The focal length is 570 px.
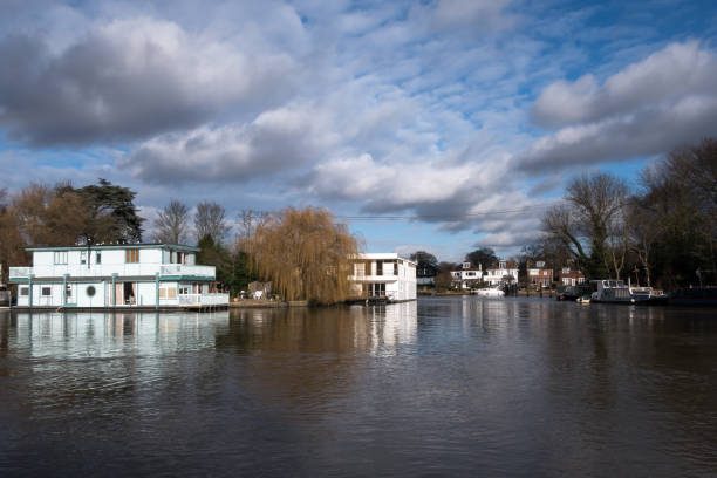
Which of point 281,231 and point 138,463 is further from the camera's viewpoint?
point 281,231

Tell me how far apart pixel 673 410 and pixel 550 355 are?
7.22m

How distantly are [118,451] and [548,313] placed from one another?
3932 cm

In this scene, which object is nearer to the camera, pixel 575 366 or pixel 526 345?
pixel 575 366

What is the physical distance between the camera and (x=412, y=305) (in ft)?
202

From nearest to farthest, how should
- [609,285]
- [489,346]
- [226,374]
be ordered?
[226,374] → [489,346] → [609,285]

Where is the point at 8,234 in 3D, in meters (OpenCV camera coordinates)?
(-33.51, -0.39, 54.22)

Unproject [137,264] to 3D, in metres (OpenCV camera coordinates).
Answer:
(-18.04, 2.06, 46.22)

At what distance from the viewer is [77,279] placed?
4697 centimetres

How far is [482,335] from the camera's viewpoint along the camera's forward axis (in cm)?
2380

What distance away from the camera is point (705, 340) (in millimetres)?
21609

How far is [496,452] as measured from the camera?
302 inches

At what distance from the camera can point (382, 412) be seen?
988 centimetres

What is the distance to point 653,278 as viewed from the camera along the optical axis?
67.4m

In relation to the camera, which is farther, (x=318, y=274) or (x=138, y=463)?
(x=318, y=274)

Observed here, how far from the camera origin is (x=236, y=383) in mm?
12570

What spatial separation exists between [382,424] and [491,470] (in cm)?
246

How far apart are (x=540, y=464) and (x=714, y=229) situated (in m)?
48.9

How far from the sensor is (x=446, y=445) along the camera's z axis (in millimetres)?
7984

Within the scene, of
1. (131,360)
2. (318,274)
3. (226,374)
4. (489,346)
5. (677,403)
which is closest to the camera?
(677,403)

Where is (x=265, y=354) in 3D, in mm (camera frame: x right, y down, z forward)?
(-2896, 3589, 17594)

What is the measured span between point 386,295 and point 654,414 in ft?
186

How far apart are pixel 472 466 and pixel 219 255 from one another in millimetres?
60052
